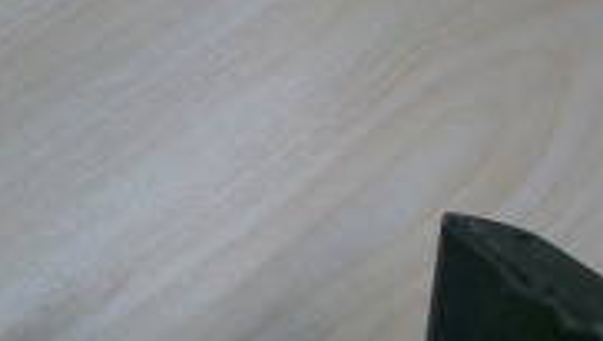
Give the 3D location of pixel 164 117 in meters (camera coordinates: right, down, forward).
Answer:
(-0.027, -0.010, 0.138)

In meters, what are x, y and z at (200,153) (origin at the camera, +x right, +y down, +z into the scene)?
(-0.019, -0.003, 0.136)

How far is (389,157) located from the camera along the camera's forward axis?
0.145 meters

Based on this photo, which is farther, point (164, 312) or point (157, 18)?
point (157, 18)

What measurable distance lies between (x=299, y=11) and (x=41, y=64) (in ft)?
0.182

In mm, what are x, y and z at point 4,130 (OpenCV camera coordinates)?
(-56, -8, 129)

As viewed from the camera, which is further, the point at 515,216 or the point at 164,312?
the point at 515,216

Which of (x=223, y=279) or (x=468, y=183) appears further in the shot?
(x=468, y=183)

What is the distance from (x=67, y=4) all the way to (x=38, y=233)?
2.05 inches

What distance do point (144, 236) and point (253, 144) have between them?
2.9 cm

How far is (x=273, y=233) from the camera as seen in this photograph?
0.132m

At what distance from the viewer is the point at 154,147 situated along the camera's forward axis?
13.5cm

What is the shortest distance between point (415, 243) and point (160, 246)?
0.153 feet

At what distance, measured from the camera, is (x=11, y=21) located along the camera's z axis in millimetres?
141

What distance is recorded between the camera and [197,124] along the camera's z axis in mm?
139

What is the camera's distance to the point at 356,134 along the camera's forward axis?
0.480 ft

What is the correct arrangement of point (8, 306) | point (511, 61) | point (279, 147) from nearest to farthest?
point (8, 306) → point (279, 147) → point (511, 61)

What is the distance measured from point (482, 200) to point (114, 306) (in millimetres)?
72

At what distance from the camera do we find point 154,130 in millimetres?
137

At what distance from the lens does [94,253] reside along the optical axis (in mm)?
122

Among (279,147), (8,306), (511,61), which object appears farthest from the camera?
(511,61)

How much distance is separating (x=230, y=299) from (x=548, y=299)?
0.060 meters

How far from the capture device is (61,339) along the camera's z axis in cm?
11.4
